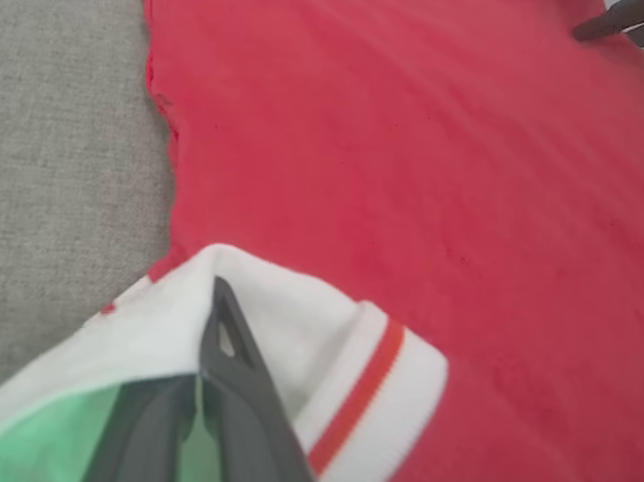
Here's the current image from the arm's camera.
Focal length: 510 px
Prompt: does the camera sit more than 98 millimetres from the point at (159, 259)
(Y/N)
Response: Y

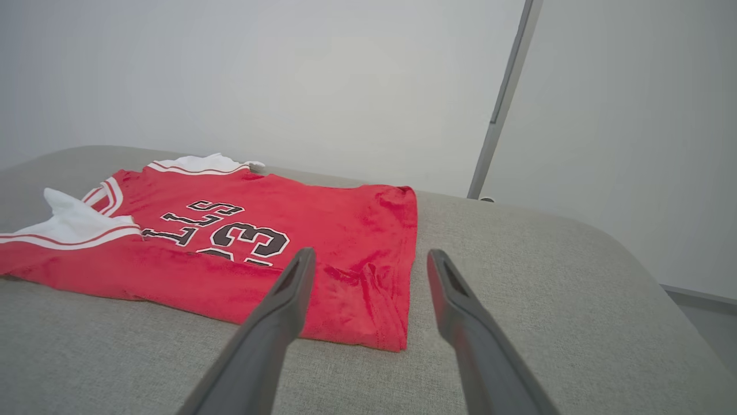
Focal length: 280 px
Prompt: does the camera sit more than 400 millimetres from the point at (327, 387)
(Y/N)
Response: N

